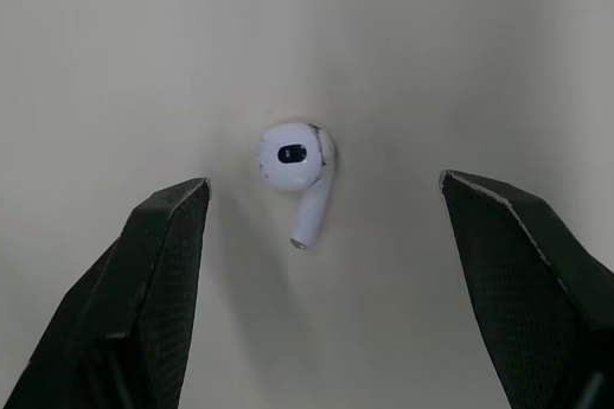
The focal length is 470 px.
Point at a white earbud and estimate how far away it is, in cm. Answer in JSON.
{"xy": [296, 158], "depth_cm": 10.3}
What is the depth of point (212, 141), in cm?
10.6
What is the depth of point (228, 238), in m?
0.11
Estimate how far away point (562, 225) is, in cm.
7.0
